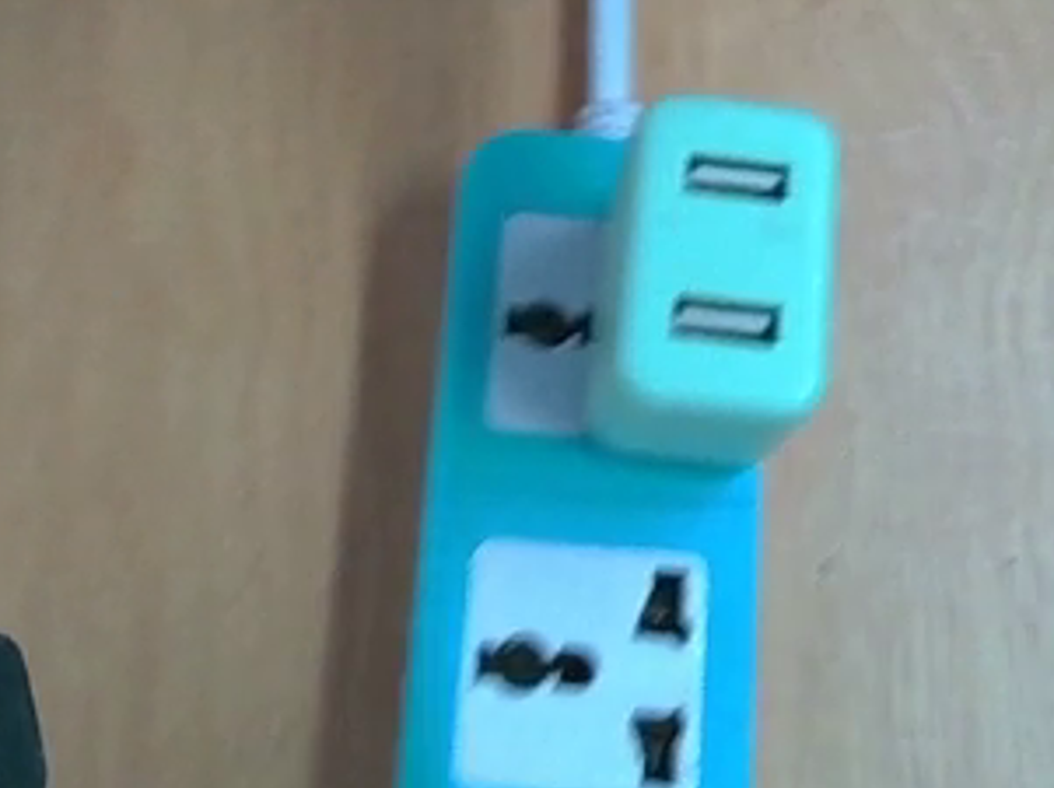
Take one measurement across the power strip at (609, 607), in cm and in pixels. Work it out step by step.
Real size ≈ 4.8 cm
Edge pixels: (416, 602), (756, 612)
Size in pixels = √((756 - 416)² + (612 - 602)²) = 340 px
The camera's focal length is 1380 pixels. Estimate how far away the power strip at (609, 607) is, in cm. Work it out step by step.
Distance = focal length × real size / size in pixels = 1380 × 4.8 / 340 = 19.5 cm
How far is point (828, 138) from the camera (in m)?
0.170
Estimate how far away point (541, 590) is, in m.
0.195
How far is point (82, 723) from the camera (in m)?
0.214
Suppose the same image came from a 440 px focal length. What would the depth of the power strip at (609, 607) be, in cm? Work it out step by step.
Distance = focal length × real size / size in pixels = 440 × 4.8 / 340 = 6.2 cm
